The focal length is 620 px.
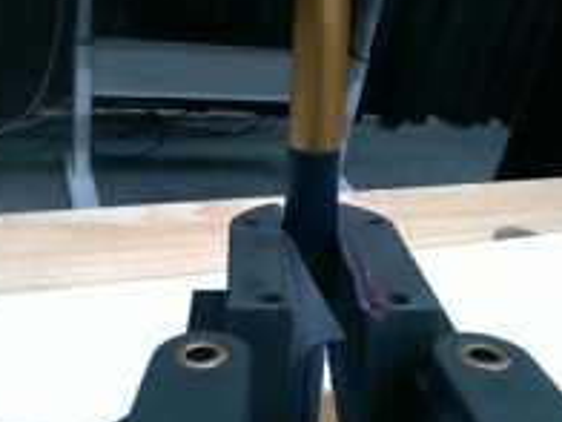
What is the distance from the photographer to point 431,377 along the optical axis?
0.243 feet

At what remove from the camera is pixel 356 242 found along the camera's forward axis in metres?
0.102

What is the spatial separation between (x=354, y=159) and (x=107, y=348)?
192.5 centimetres

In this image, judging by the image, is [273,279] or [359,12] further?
[359,12]

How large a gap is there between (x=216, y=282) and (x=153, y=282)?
0.031 meters

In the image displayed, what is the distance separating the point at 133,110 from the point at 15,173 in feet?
1.576

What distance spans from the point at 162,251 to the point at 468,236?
0.675 ft

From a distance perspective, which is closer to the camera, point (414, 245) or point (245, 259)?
point (245, 259)

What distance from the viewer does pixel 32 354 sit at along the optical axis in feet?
0.813

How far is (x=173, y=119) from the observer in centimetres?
208.4

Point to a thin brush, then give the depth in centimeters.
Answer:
[319, 58], 9.5 centimeters

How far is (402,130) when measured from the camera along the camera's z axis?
2.460 m

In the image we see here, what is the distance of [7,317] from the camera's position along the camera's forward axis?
262 millimetres

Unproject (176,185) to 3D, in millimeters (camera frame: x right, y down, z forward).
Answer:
(-296, -72, 1744)

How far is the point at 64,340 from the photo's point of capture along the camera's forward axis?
257 mm

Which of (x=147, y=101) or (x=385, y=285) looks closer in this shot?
(x=385, y=285)

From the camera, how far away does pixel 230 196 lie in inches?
69.13

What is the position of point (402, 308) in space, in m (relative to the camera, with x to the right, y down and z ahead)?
(0.015, 0.012, 0.079)
